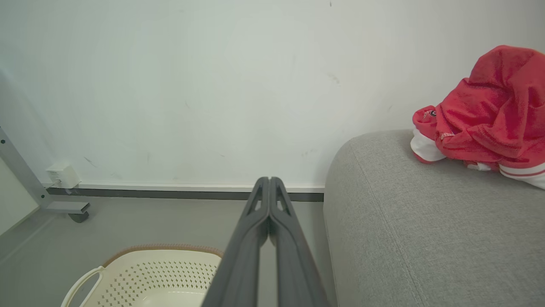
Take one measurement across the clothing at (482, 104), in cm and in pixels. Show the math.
Actual span ≈ 15.1 cm
Edge pixels: (477, 170), (487, 53)
Span in the image = √((487 − 477)² + (170 − 53)²) = 117 px
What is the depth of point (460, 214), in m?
0.231
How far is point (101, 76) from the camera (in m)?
0.598
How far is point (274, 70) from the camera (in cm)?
54.3
